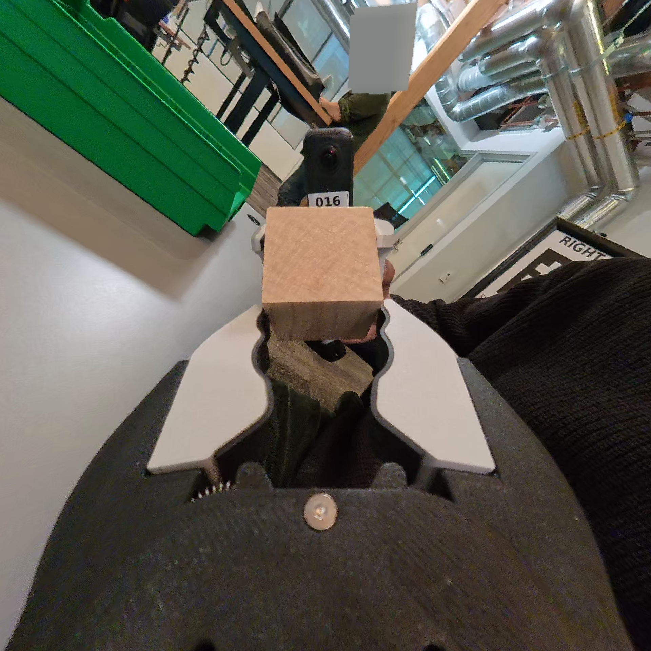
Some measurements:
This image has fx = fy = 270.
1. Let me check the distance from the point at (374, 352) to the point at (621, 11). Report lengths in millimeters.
Around 3545 millimeters, point to point.
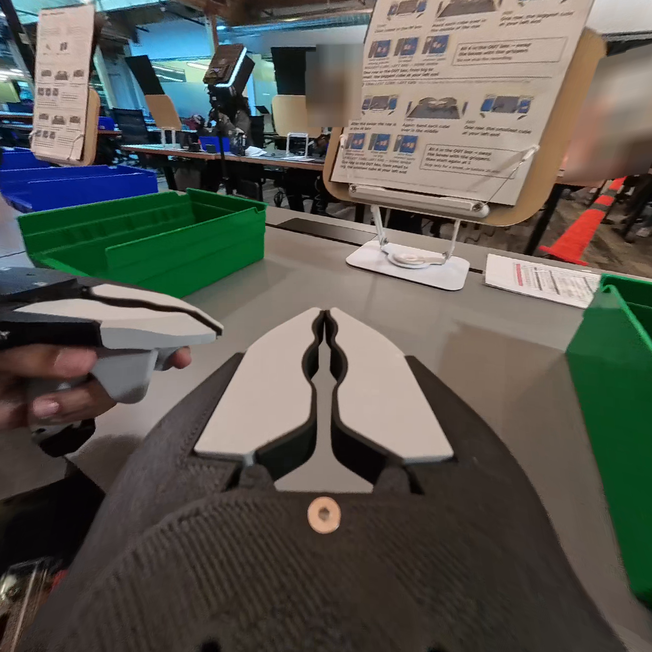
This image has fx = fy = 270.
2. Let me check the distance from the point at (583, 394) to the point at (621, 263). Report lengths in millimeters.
Around 3448 millimeters, point to point.
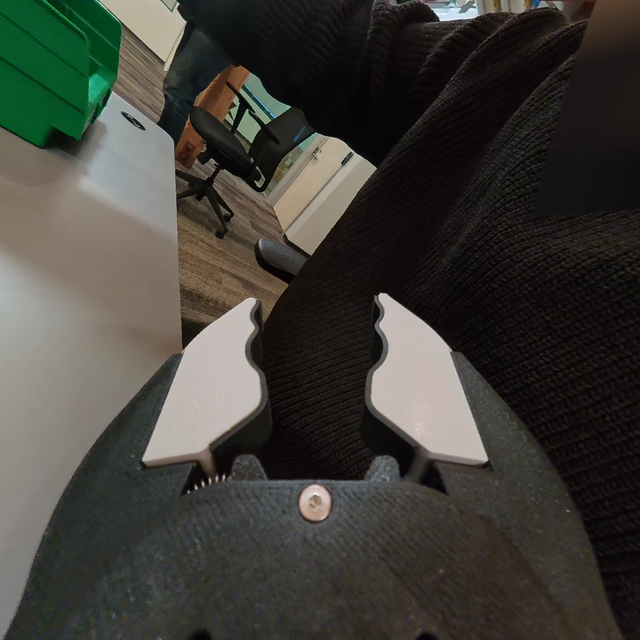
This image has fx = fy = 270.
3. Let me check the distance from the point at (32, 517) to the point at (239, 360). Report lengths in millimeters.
Around 104 millimeters, point to point.
